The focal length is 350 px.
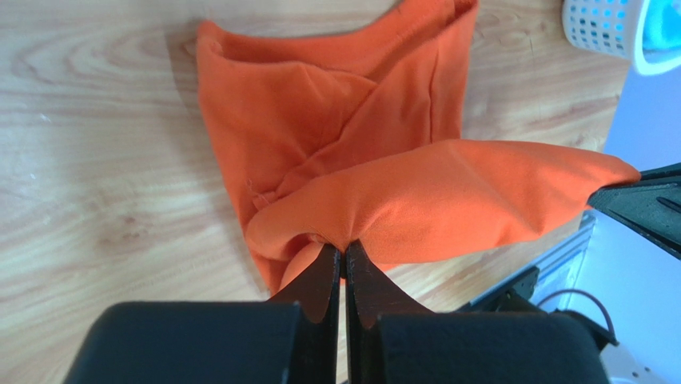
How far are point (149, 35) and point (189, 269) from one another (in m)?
0.154

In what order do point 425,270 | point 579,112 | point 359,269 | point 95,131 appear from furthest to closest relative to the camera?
point 579,112
point 425,270
point 95,131
point 359,269

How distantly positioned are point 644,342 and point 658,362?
3.9 centimetres

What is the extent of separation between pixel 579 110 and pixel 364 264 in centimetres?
52.5

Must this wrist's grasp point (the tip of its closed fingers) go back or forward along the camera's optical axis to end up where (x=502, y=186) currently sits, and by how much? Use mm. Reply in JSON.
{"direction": "forward", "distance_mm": 43}

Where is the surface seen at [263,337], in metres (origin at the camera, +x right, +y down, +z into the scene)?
(-0.007, 0.013, 0.031)

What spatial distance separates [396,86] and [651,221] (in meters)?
0.195

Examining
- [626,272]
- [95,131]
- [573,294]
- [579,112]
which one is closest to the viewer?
[95,131]

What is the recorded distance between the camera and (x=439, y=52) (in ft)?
0.941

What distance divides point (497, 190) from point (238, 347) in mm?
186

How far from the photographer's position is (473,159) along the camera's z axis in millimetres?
185

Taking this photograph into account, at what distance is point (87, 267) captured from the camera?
0.691ft

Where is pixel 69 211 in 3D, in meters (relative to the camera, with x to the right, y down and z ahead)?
(-0.158, 0.009, 0.195)

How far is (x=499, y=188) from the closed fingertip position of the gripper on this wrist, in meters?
0.099

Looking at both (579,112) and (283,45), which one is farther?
(579,112)

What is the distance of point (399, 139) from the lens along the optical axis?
298 mm

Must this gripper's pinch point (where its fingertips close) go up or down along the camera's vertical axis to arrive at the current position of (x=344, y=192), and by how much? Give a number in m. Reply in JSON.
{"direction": "up", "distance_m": 0.020}

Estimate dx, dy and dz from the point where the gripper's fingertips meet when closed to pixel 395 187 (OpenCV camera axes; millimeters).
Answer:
(23, -22, 3)

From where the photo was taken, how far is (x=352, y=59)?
0.256 m

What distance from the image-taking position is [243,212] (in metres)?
0.240

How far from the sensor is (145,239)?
8.82 inches

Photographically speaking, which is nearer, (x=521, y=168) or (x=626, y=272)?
(x=521, y=168)

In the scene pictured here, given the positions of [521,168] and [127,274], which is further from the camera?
[127,274]

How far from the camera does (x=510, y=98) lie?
0.387 m

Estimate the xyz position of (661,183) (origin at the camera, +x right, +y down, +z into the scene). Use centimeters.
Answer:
(18.8, -0.7, 20.4)

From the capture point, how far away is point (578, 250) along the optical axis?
695 millimetres
